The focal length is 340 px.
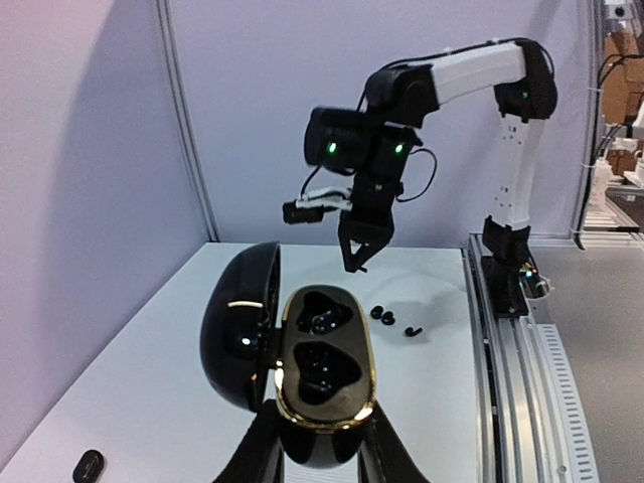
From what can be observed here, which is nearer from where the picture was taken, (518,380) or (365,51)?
(518,380)

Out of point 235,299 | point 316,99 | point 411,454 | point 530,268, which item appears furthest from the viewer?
point 316,99

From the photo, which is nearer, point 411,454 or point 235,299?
point 235,299

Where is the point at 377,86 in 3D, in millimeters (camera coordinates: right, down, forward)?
(68, -175, 368)

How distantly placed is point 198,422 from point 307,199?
365 mm

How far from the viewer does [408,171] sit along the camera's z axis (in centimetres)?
78.4

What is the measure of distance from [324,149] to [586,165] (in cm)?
68.9

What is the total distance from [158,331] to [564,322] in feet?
2.595

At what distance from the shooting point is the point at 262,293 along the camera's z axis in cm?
8.8

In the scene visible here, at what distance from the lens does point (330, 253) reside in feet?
2.737

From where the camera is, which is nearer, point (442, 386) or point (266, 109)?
point (442, 386)

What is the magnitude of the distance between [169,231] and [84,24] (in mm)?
556

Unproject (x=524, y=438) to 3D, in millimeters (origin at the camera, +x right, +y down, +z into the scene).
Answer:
(272, 266, 342)

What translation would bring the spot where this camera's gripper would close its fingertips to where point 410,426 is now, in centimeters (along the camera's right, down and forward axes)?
(12.3, 20.3, 31.1)

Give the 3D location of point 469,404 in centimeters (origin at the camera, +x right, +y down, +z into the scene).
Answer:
(21.3, 23.7, 41.4)

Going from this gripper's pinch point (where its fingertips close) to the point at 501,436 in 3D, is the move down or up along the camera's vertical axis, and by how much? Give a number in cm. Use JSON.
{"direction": "down", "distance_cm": 21.1}

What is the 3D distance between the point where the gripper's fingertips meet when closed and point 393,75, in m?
0.352

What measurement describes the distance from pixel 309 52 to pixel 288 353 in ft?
2.534

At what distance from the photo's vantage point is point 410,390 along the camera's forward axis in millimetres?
456

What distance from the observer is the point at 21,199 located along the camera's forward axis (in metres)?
0.430

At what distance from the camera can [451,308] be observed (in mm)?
600

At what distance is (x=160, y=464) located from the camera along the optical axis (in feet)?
1.226

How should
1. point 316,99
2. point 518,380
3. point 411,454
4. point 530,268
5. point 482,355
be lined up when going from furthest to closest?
point 316,99 > point 530,268 > point 482,355 > point 518,380 > point 411,454

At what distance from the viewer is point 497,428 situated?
14.54 inches

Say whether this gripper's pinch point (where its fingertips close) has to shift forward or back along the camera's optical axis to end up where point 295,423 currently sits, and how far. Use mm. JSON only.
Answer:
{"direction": "back", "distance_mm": 25}

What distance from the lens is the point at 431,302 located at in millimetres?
624

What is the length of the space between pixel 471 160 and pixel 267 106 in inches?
19.97
